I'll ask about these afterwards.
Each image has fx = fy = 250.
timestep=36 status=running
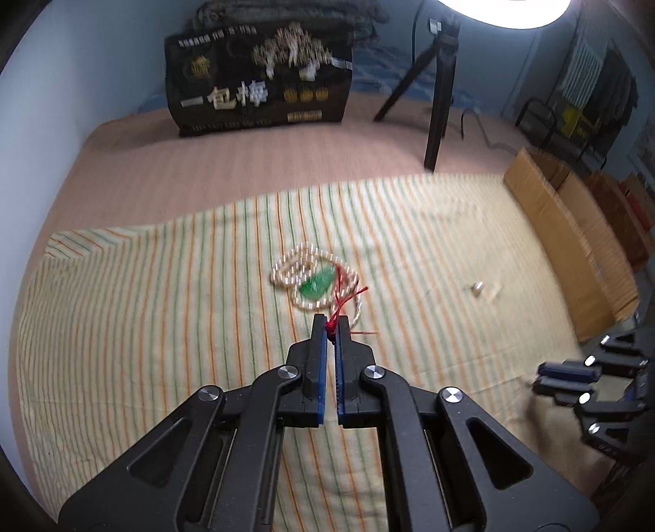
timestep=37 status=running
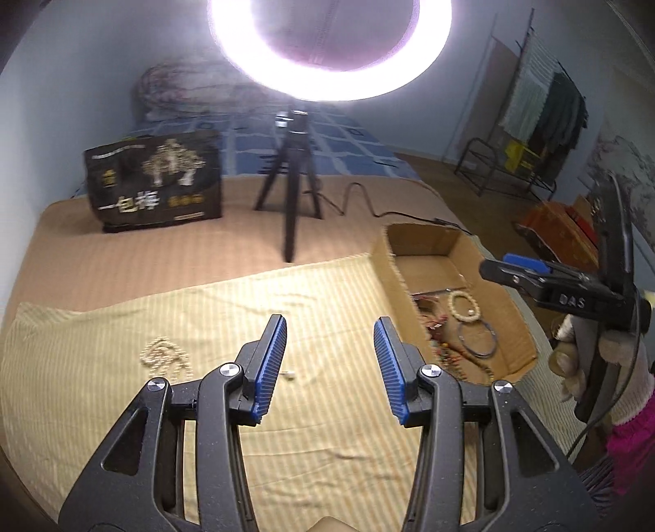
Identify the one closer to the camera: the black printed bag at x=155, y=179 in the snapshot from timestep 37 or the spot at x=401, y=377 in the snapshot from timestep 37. spot at x=401, y=377 in the snapshot from timestep 37
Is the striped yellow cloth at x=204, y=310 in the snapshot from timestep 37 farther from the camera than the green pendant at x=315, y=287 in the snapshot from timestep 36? yes
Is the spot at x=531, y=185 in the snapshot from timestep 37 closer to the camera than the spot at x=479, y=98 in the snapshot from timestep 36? no
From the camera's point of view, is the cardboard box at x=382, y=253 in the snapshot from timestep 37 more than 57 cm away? no
